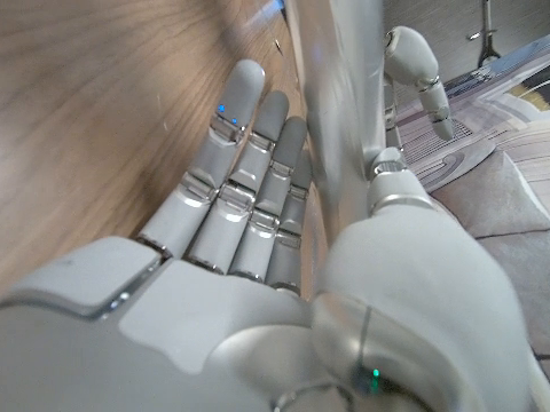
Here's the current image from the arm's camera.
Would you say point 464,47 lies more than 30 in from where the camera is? yep
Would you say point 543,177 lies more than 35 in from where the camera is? nope
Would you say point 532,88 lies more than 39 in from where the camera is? nope
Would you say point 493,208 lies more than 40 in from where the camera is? nope
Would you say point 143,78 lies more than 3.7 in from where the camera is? yep
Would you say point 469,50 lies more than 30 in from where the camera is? yep
